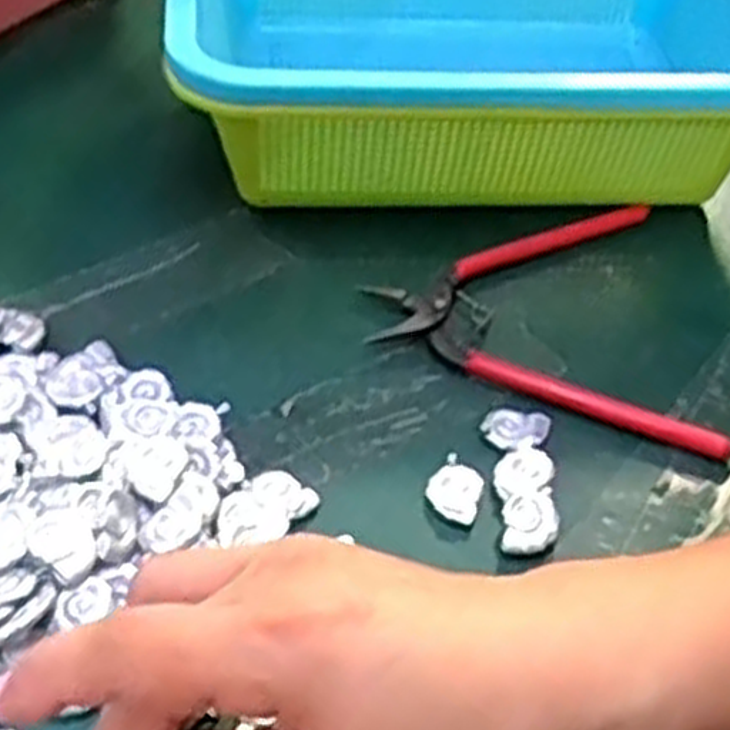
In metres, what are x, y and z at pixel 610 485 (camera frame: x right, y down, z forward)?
(0.086, 0.042, 0.392)

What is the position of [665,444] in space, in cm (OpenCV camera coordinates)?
(10.9, 2.9, 40.4)

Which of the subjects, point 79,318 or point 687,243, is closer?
point 79,318

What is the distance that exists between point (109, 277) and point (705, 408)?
24.3cm

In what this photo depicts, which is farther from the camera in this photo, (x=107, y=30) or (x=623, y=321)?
(x=107, y=30)

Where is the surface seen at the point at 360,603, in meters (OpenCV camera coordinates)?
(-0.001, 0.053, 0.250)

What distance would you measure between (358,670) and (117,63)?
1.345 ft

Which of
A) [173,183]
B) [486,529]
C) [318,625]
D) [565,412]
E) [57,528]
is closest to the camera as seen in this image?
[318,625]

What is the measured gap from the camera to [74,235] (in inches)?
18.84

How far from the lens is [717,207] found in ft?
1.683

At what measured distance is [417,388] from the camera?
1.386 feet

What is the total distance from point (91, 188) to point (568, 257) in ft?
0.699

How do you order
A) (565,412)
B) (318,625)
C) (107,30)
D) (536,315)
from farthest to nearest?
(107,30) → (536,315) → (565,412) → (318,625)

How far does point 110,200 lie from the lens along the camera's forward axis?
49.7 centimetres

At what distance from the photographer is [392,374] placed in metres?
0.427

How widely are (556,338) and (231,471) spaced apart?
14.9cm

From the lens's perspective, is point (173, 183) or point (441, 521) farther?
point (173, 183)

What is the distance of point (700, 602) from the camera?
0.282 m

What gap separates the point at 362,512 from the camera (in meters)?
0.379

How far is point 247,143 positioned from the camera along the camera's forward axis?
456mm

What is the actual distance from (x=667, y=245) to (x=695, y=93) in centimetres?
8.6

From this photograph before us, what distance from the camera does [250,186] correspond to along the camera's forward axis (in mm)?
479

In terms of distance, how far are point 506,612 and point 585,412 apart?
0.162 meters
